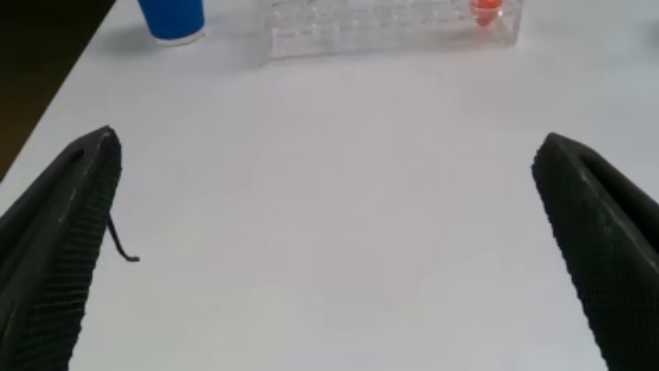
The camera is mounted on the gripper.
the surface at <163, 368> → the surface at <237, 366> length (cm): 4.1
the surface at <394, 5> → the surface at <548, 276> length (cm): 27.5
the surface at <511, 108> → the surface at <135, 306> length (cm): 31.5
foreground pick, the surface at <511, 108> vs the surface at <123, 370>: surface at <123, 370>
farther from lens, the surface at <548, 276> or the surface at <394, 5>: surface at <394, 5>
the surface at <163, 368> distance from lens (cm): 29.2
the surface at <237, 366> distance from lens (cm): 29.1
